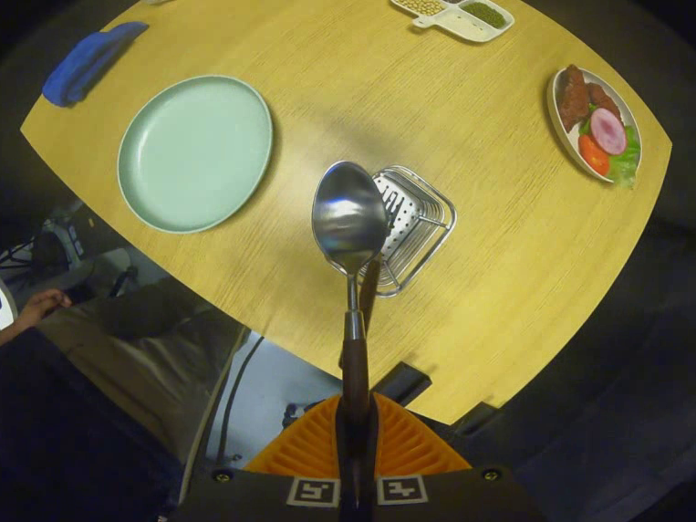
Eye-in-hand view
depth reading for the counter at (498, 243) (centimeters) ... 32.5
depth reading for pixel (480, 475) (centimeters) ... 5.6
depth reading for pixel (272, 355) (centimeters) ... 118.9
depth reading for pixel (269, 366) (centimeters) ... 120.5
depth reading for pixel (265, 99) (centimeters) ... 28.5
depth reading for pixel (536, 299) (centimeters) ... 34.5
